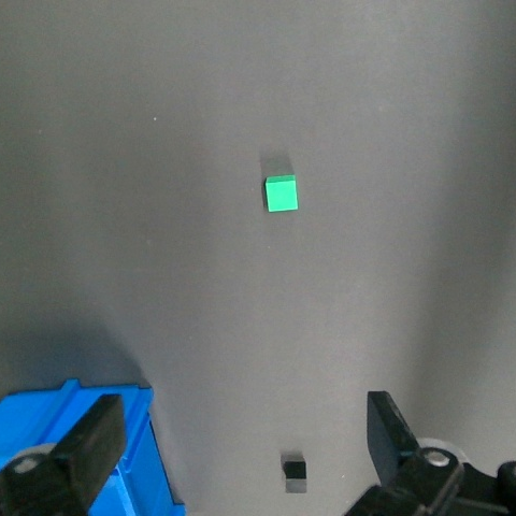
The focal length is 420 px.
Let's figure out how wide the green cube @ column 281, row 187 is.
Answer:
Approximately 1.4in
